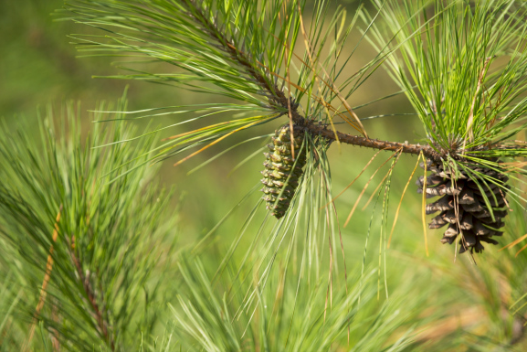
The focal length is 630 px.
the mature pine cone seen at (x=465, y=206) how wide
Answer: 6.9 centimeters
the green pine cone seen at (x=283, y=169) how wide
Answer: 3.0 centimeters
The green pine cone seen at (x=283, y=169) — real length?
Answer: Roughly 6.9 centimeters at its longest.
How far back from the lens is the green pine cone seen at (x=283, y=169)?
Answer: 46.8 centimeters from the camera.
